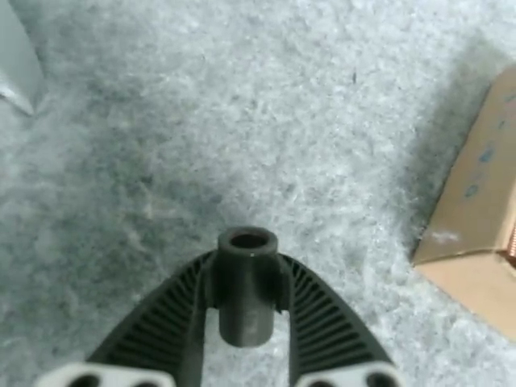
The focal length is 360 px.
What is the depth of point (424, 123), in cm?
20.6
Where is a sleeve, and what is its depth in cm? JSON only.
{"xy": [246, 299], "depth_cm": 11.3}
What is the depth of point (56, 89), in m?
0.154
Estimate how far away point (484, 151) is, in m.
0.182
